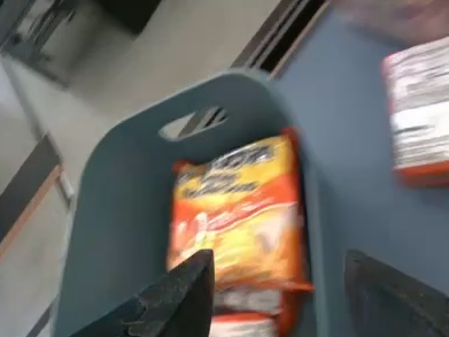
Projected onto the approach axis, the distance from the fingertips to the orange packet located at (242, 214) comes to 14.8 cm.
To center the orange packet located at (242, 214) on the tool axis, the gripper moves 1.3 cm to the left and 4.4 cm down.
